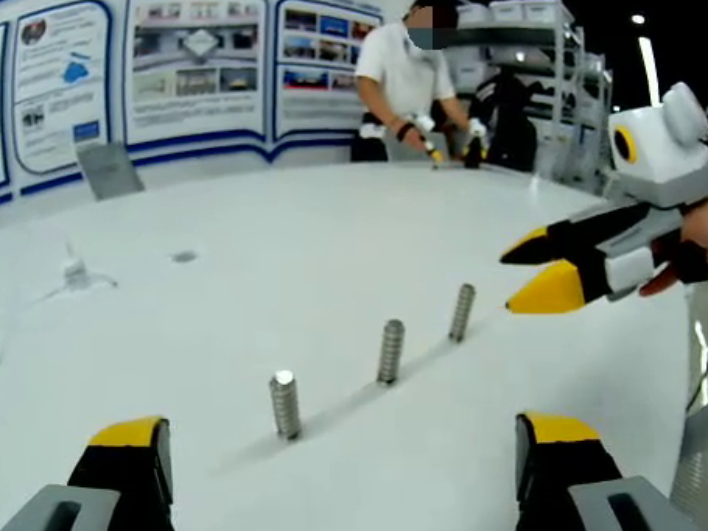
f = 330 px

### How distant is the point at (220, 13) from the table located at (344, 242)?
81.3 inches

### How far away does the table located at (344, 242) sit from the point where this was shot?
20.4 inches

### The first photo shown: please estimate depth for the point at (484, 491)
6.4 inches

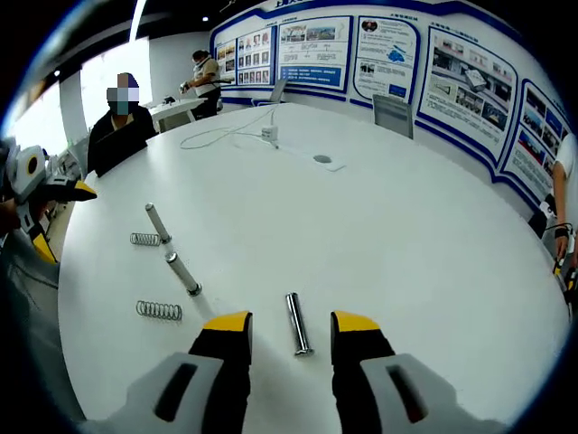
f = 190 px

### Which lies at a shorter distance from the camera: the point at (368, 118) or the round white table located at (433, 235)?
The round white table located at (433, 235)

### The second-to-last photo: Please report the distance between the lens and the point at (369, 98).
51.4 inches

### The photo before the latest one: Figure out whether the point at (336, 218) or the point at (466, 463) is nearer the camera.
The point at (466, 463)

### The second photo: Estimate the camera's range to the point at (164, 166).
14.5 inches

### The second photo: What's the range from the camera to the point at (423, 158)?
19.8 inches

